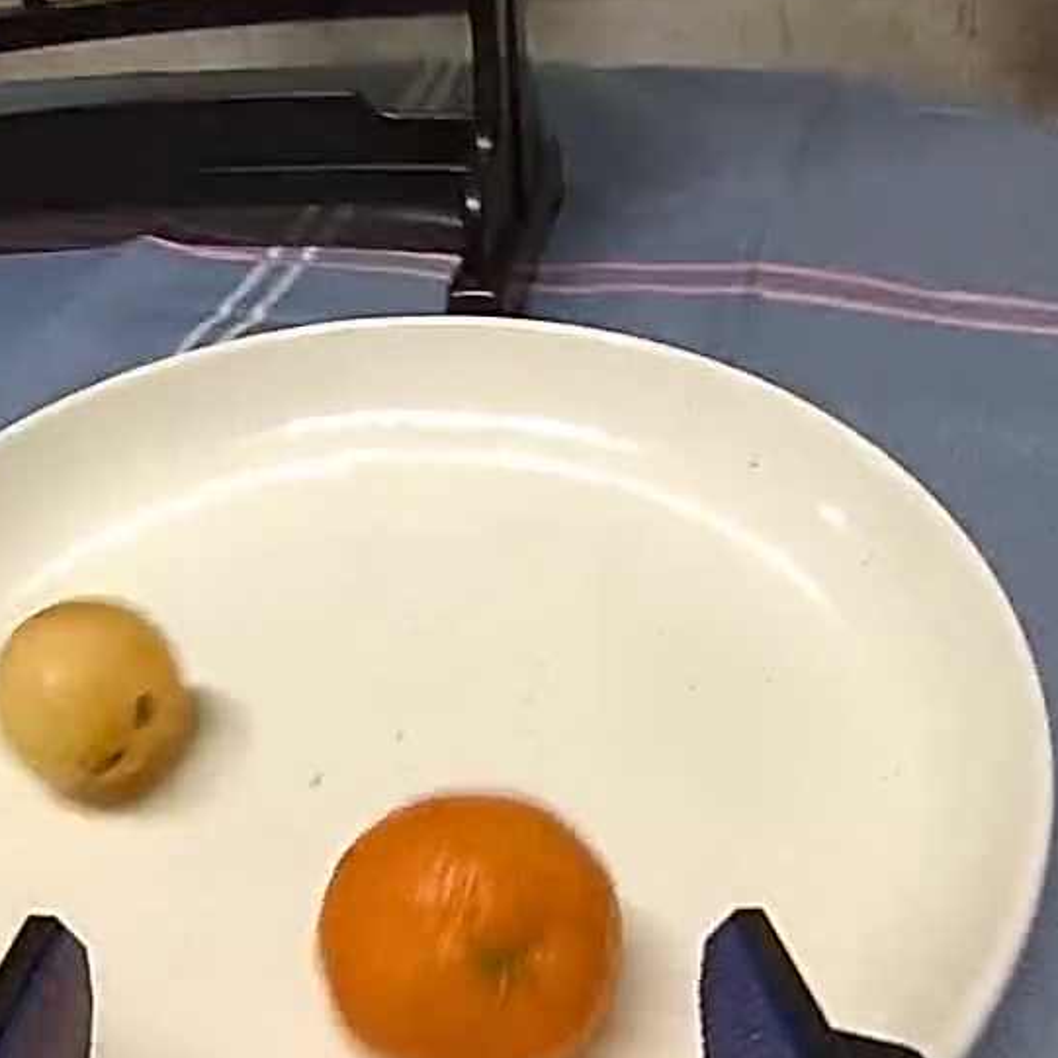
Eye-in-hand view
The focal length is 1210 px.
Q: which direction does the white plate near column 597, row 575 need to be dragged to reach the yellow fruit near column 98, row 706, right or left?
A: left
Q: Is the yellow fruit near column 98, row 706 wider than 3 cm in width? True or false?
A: True.
